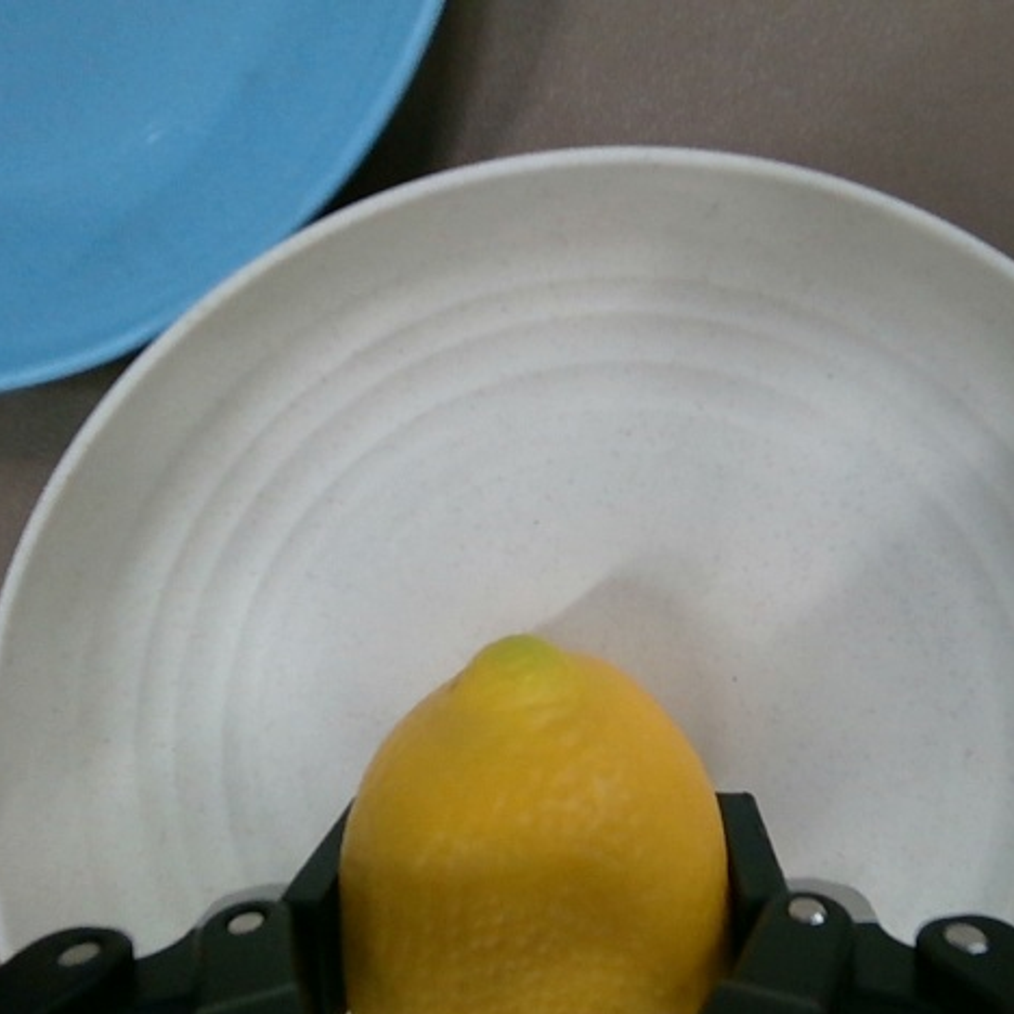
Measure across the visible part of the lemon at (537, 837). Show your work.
Real size: about 5.5 cm
Edge pixels: (345, 837), (722, 837)
Size in pixels = 722 - 345 = 377 px
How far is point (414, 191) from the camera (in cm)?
12.5
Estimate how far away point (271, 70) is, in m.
0.148
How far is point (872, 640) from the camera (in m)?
0.160
